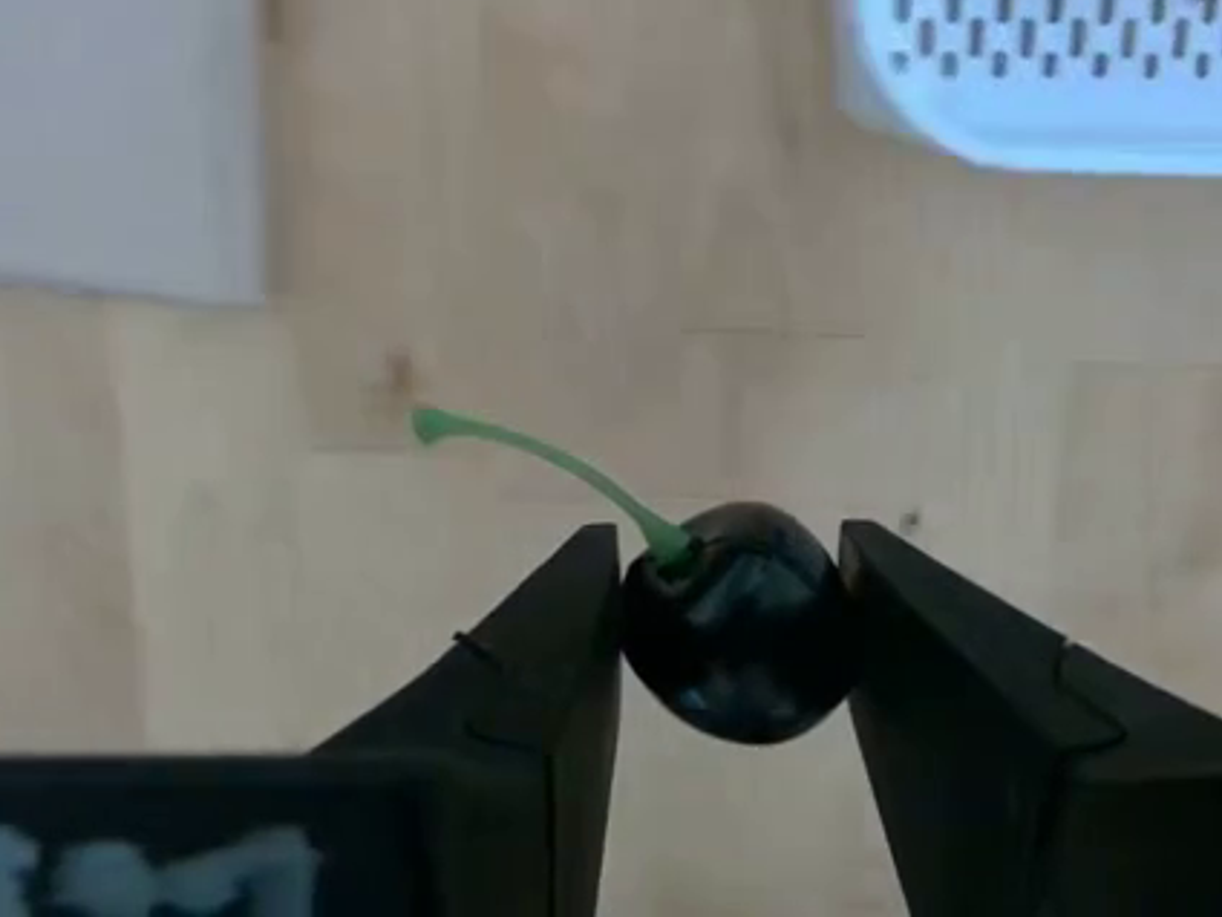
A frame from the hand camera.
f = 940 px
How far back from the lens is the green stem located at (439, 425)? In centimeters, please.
The green stem located at (439, 425) sits about 22.6 cm away.
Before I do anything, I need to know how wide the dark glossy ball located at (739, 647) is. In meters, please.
Best guess: 0.021 m.
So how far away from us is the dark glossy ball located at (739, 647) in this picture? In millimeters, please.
89 mm or so.
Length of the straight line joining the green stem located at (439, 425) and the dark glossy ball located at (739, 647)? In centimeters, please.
Close to 15.0 cm.
